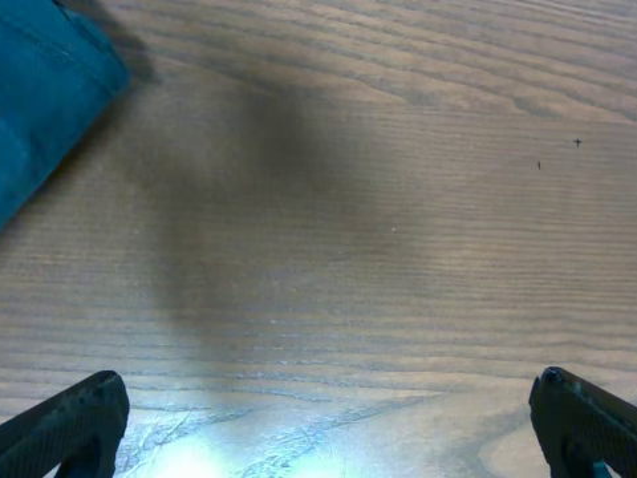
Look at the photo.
The cloth at (25, 71) sits 0.169 m from the gripper's fingertips.
